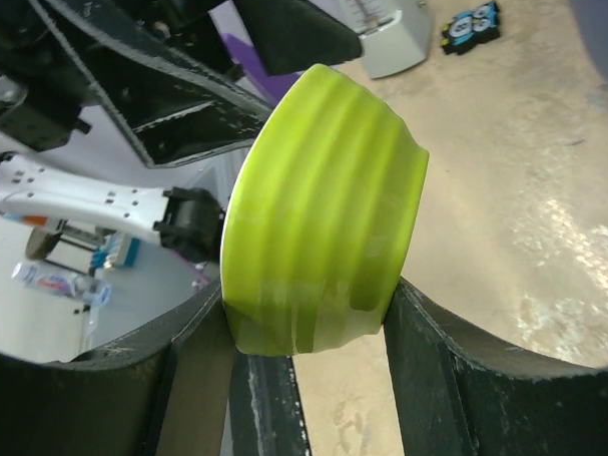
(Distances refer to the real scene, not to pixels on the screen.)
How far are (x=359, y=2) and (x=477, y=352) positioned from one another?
52.8cm

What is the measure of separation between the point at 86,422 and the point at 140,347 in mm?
24

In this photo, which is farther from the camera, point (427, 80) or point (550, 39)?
point (427, 80)

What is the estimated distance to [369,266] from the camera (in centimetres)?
11.1

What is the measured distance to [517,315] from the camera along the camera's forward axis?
13.23 inches

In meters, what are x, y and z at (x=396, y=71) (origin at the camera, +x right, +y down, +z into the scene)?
(0.129, -0.219, 0.547)

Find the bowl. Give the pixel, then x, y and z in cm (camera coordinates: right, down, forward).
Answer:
(323,215), at (0.5, -0.3, 10.4)

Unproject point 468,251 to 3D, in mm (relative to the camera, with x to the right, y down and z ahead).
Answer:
(164, 23, 388)

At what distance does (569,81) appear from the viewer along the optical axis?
38.5 cm

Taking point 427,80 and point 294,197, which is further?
point 427,80

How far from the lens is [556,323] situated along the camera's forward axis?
31.4 cm

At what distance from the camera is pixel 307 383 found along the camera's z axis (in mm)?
454

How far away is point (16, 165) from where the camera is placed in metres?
0.472

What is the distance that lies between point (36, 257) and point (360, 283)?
2326 mm

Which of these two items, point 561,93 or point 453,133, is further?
point 453,133

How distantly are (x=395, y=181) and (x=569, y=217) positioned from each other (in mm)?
305

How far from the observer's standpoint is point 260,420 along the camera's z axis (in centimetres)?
46.9

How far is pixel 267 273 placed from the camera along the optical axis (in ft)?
0.348
